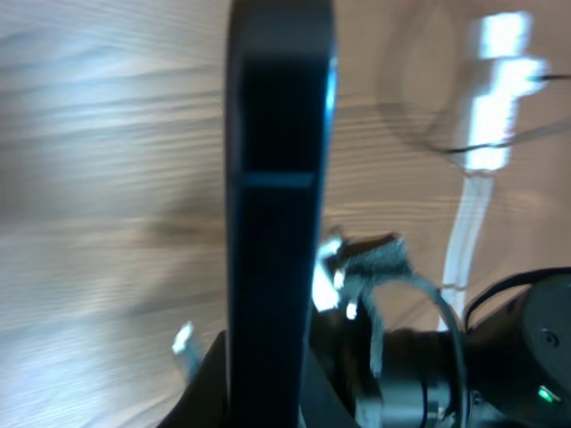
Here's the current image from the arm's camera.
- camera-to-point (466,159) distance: 58.0 cm
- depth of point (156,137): 28.0 cm
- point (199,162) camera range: 30.8 cm
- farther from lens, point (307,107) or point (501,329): Point (501,329)
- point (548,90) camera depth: 71.4 cm
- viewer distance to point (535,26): 62.9 cm
